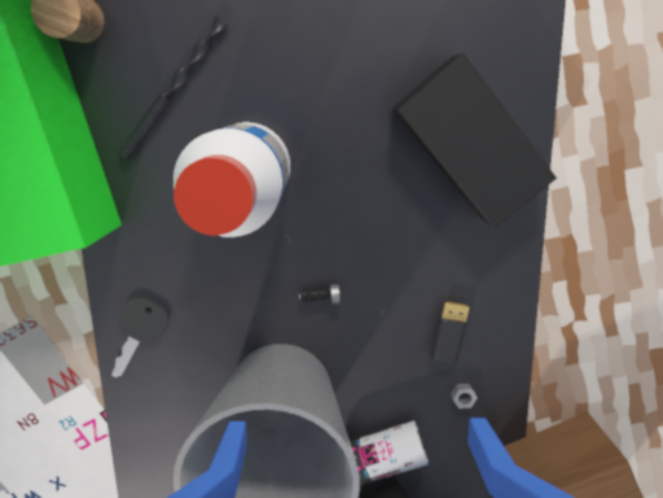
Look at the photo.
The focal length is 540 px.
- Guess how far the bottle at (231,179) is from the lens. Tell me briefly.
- Its depth is about 0.206 m.
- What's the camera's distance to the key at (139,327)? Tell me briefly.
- The depth is 0.322 m.
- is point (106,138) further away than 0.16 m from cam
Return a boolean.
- True
